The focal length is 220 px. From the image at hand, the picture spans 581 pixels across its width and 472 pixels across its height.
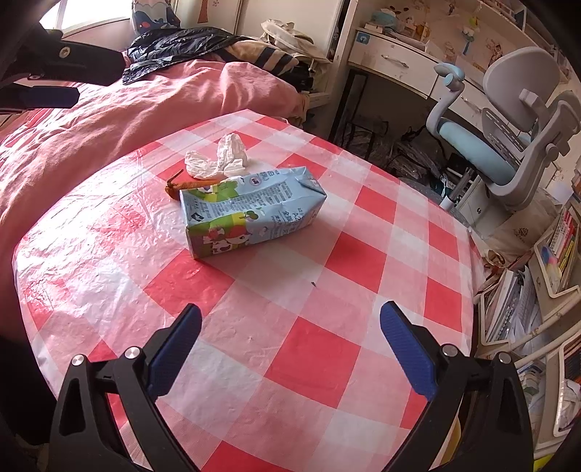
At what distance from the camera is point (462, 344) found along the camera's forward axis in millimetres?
159

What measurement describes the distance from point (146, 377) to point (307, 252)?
0.544 feet

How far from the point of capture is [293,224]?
0.187 metres

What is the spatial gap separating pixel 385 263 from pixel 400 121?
1422 millimetres

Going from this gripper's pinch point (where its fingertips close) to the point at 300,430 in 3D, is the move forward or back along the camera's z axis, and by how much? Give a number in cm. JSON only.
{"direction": "back", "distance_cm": 2.4}

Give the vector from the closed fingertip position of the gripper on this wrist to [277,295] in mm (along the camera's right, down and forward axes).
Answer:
(-11, 3, 39)

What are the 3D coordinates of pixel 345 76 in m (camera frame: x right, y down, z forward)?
(0.266, -0.812, 0.836)

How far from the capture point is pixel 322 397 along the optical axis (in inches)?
4.83

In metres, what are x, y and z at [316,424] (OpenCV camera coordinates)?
(0.017, 0.117, 0.109)

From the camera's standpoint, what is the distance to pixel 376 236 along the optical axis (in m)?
0.233

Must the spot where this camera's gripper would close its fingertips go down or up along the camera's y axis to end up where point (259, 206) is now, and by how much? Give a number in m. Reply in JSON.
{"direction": "up", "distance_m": 0.068}

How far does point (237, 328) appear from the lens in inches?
5.71

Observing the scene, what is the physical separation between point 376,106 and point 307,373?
1583 mm

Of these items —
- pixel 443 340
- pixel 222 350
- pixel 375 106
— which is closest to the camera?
pixel 222 350

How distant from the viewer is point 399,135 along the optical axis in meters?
1.221

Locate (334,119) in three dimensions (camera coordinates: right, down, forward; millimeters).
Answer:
(244, -682, 1071)

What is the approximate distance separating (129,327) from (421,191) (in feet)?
3.419

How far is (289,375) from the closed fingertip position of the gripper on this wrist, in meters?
0.051

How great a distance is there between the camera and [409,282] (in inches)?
7.92

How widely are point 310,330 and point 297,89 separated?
0.783 metres

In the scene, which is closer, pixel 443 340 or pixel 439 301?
pixel 443 340

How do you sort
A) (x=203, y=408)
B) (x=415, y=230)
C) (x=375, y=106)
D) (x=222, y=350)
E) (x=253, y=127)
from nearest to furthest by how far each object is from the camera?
(x=203, y=408) → (x=222, y=350) → (x=415, y=230) → (x=253, y=127) → (x=375, y=106)

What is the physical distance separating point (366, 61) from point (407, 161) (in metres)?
0.621

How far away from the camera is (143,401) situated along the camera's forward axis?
0.125 ft

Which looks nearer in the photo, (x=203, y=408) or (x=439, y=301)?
(x=203, y=408)

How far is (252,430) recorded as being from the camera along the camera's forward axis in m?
0.101

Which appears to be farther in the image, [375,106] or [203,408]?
[375,106]
